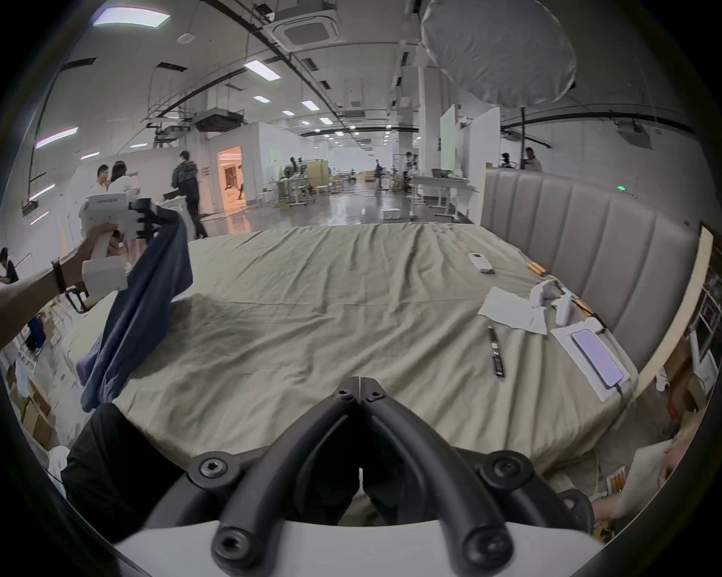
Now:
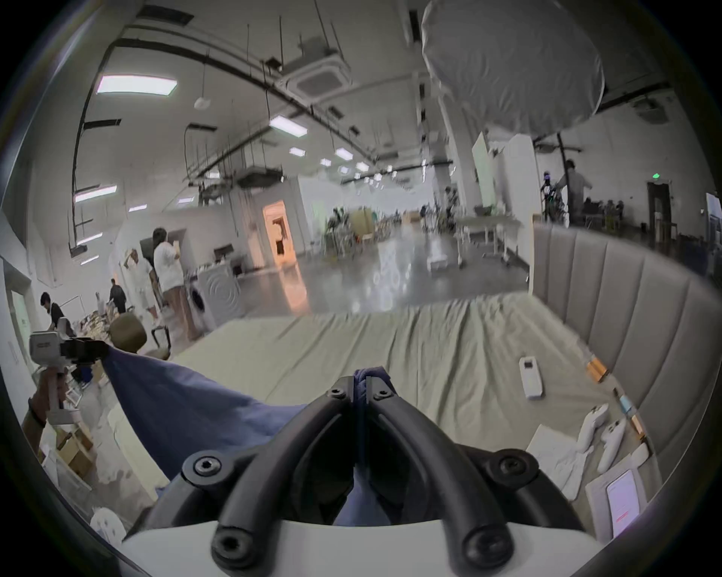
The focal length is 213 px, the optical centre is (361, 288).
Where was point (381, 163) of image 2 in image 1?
[346, 120]
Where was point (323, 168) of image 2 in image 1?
[285, 118]
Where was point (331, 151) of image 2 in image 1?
[298, 101]
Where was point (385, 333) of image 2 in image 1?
[348, 235]
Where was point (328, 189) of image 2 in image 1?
[287, 139]
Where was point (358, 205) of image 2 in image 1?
[315, 158]
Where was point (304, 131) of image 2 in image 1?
[277, 77]
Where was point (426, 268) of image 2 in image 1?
[378, 217]
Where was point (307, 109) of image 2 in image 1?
[286, 56]
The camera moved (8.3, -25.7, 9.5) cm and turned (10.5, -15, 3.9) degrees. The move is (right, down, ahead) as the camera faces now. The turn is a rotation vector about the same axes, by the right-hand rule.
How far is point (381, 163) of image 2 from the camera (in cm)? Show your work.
In image 1: (346, 120)
Lens distortion: too large to triangulate
Depth ~ 696.6 cm
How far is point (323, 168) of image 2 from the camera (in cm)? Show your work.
In image 1: (285, 118)
Lens distortion: too large to triangulate
Depth ~ 718.3 cm
